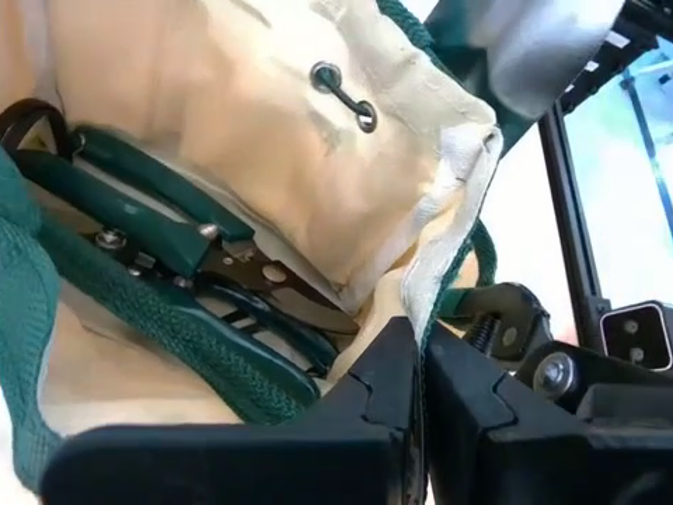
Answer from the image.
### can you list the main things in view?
a cream bag with green trim, hand tools, black gripper jaws

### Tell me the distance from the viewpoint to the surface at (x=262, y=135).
Roughly 0.191 m.

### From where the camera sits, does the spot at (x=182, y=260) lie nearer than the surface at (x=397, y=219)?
No

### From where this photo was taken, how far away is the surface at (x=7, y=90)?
Roughly 0.196 m from the viewpoint.

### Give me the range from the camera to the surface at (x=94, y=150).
The depth is 0.221 m.

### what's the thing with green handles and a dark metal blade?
pruning shears

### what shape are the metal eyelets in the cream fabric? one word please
round

